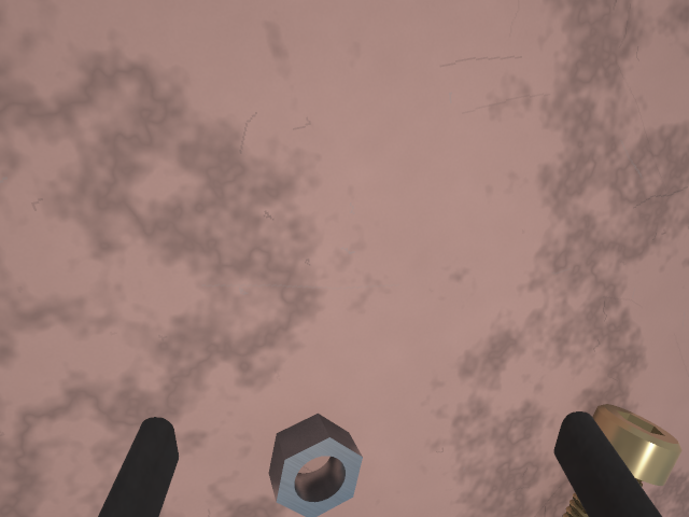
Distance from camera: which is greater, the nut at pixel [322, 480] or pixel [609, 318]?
pixel [609, 318]
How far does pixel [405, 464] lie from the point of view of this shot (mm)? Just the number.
174
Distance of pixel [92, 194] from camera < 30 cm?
yes
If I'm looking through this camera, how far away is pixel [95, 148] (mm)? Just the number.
115
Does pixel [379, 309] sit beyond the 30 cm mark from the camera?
no
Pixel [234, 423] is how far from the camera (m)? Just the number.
0.147
